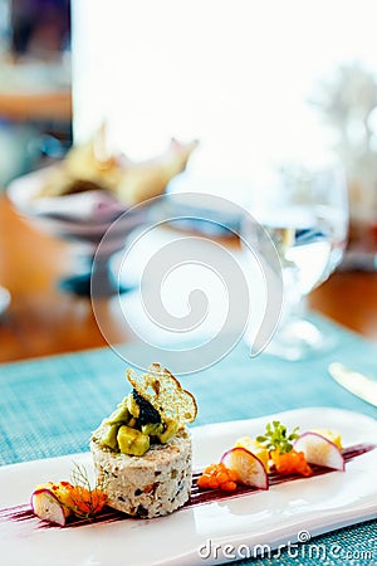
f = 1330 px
Please estimate how far the orange garnish near column 218, row 478 lies from the crispy cracker garnish near column 165, row 394. Reply in plain English.
~2.3 inches
Let me know the depth of the black caviar garnish near column 146, row 410. Reply in plain English.
That's 29.3 inches.
distance from camera to the orange garnish near column 218, row 478? Reply in plain English.
The depth is 30.0 inches.
